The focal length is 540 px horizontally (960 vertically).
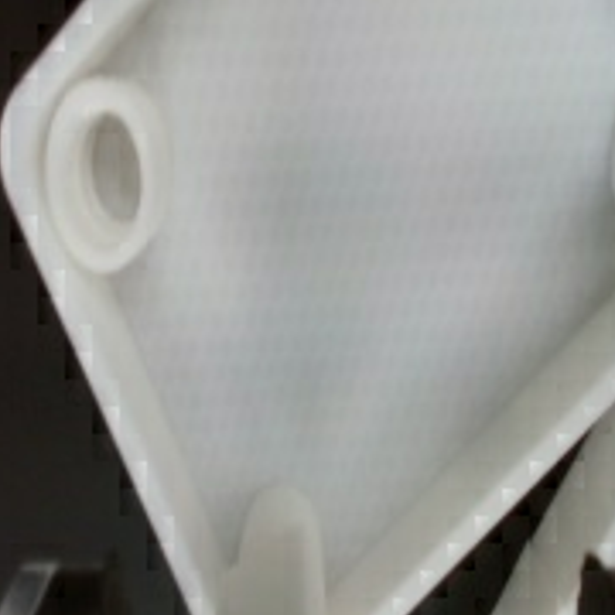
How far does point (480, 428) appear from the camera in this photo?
0.685 ft

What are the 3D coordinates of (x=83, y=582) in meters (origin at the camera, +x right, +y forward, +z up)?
(-0.033, 0.080, -0.023)

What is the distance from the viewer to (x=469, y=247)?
0.661 ft

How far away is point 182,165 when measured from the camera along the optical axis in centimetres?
19.5

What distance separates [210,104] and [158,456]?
0.235 ft

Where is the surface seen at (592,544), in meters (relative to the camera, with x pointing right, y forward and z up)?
(0.103, 0.194, -0.048)

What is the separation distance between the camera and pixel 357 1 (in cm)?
18.9

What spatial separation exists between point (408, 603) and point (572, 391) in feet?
0.235

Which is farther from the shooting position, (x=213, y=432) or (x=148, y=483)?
(x=213, y=432)

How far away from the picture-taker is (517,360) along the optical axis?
20.6 centimetres

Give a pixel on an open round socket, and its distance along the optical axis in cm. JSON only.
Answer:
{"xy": [100, 165], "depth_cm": 19.1}

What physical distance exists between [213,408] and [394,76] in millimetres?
97

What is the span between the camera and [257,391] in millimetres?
208

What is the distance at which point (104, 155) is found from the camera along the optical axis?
191 mm

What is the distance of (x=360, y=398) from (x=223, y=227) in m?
0.064

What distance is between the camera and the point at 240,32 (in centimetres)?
18.9

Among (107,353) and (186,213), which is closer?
(107,353)

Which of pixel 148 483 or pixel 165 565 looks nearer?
pixel 148 483
